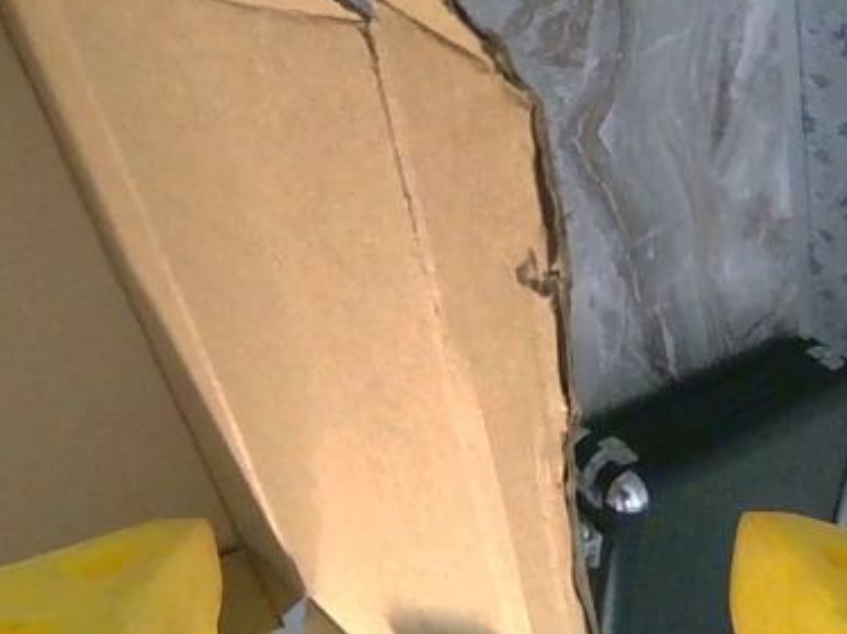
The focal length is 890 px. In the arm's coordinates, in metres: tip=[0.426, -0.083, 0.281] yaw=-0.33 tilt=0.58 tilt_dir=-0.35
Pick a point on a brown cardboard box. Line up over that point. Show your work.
Brown cardboard box: pixel (114, 229)
Going straight down, the gripper lands at: (58, 69)
Offset right in the picture ≈ 0.011 m
Offset up in the picture ≈ -0.065 m
Picture right, in the arm's axes = (cos(yaw), sin(yaw)) = (cos(-0.33), sin(-0.33)) = (0.946, -0.324)
Picture up, in the arm's axes = (-sin(yaw), cos(yaw)) = (0.324, 0.946)
Move = offset right × picture right + offset up × picture up = 0.011 × (0.946, -0.324) + (-0.065) × (0.324, 0.946) = (-0.011, -0.065) m
Goal = tip + move = (0.426, -0.083) + (-0.011, -0.065) = (0.415, -0.148) m
Length of the move = √((-0.011)² + (-0.065)²) = 0.066 m
Lined up before the move (within 0.02 m)? 0.066 ≥ 0.02, so no
